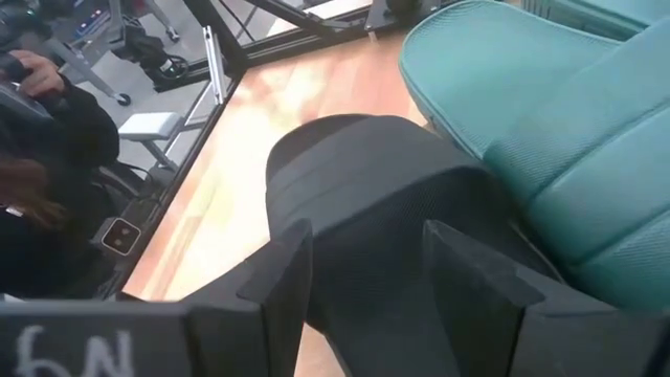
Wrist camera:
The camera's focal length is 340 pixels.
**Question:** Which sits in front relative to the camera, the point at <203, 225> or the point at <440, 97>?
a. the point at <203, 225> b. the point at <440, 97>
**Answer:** b

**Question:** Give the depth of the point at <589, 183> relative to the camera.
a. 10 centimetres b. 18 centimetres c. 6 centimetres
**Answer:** a

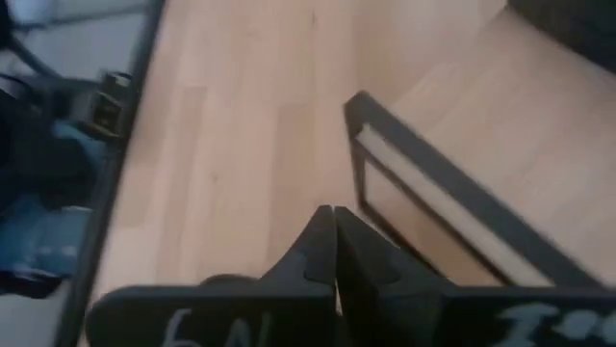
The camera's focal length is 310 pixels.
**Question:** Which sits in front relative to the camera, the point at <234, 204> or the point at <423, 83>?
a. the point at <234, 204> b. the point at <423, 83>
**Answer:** b

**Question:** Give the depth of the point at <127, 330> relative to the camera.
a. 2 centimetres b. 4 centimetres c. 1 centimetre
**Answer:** b

